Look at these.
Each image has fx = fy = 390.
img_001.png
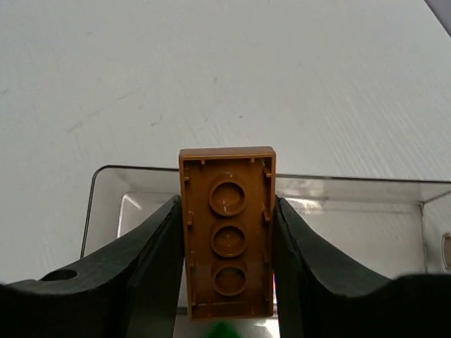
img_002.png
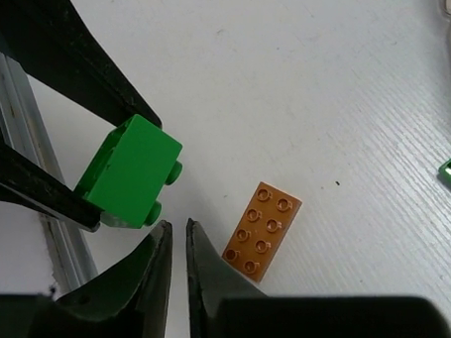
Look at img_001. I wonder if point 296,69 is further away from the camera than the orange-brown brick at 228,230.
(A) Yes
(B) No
A
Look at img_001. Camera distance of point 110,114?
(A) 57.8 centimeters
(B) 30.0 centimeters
B
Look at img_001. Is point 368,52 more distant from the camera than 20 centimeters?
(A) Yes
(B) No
A
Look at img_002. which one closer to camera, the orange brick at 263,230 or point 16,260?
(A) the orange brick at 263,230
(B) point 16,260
A
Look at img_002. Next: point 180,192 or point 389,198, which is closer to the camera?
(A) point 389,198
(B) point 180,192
A
